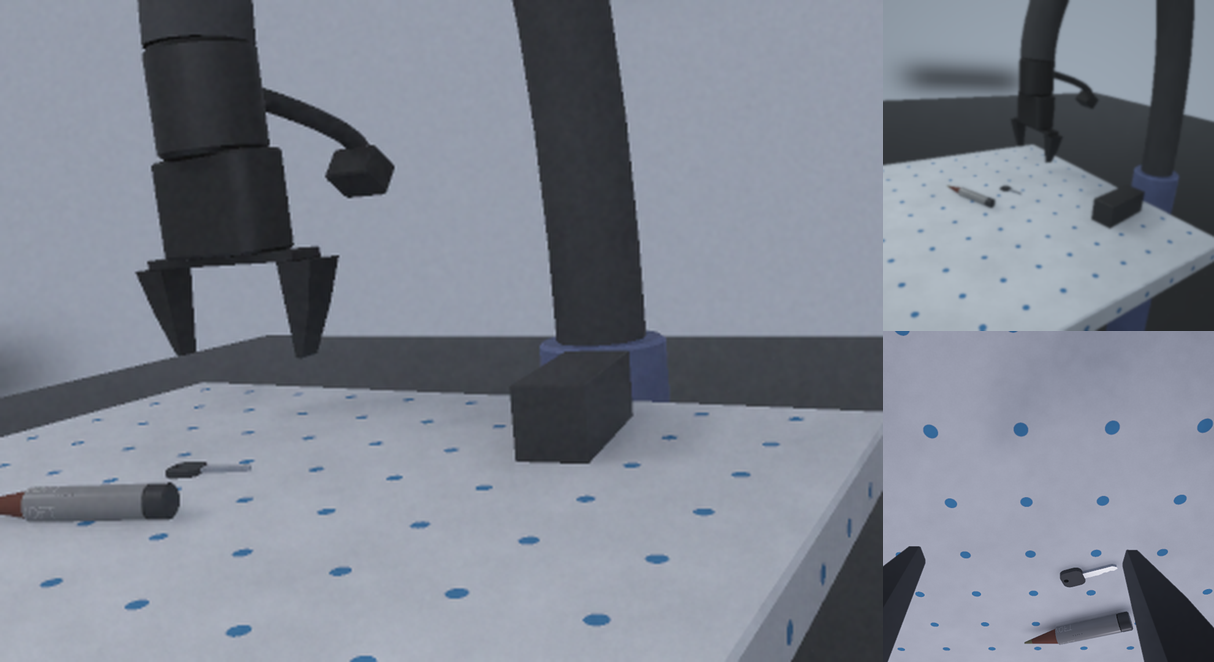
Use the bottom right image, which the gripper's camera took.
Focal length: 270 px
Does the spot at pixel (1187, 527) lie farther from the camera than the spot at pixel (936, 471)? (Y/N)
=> Y
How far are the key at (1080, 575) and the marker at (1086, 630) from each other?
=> 6.7 cm
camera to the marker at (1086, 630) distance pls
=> 24.8 cm
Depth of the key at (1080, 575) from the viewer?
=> 21.6 cm
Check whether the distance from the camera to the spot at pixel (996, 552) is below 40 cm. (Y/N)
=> Y
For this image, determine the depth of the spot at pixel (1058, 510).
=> 18.1 cm
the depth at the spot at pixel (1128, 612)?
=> 25.3 cm
